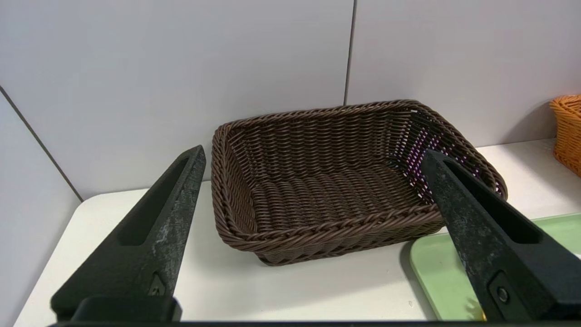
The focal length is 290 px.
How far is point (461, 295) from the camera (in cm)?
30.6
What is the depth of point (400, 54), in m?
0.375
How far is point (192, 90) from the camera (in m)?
0.363
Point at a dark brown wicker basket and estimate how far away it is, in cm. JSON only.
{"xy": [345, 182], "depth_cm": 43.0}
